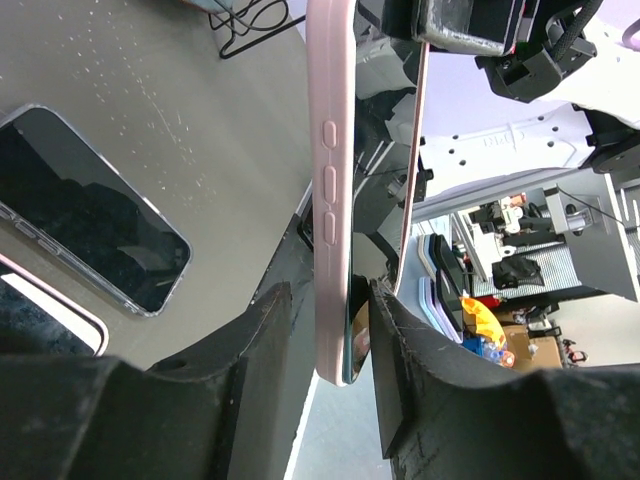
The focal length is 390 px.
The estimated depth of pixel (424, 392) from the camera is 0.06 m.
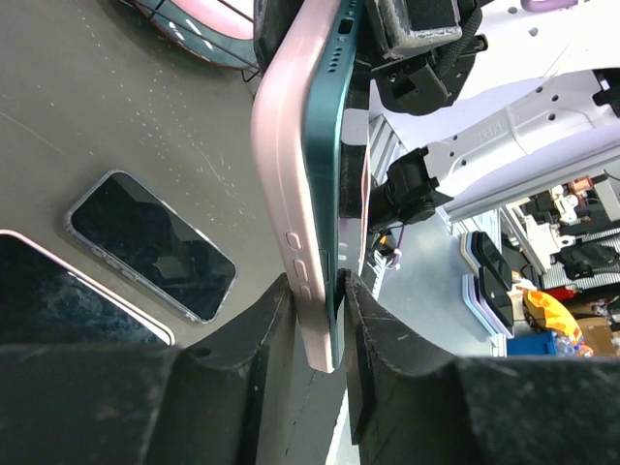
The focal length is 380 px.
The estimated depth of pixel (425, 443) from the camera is 0.05 m.
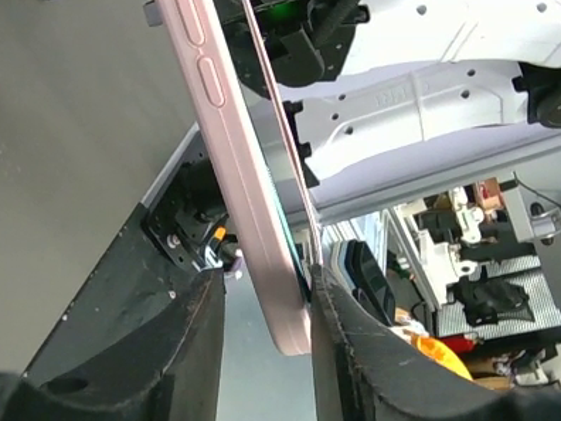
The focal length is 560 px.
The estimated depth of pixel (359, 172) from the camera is 0.90 m.
